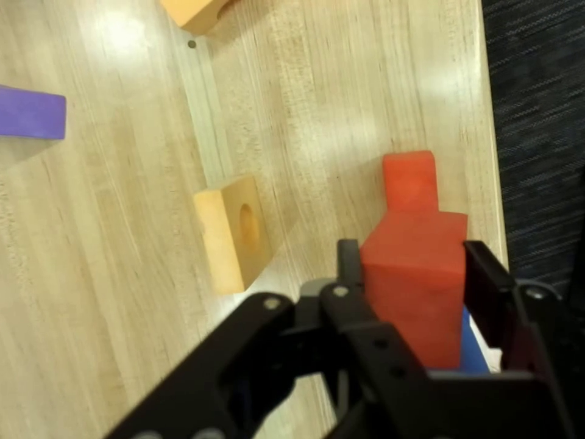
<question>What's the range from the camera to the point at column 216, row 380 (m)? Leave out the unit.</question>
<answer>0.091</answer>
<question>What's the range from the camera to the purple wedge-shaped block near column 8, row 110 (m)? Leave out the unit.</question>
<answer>0.375</answer>
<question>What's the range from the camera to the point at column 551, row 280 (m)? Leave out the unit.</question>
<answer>1.302</answer>
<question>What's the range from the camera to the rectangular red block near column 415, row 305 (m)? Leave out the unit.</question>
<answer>0.150</answer>
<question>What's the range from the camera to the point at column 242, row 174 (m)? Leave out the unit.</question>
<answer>0.378</answer>
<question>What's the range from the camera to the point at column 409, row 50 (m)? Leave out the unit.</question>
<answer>0.328</answer>
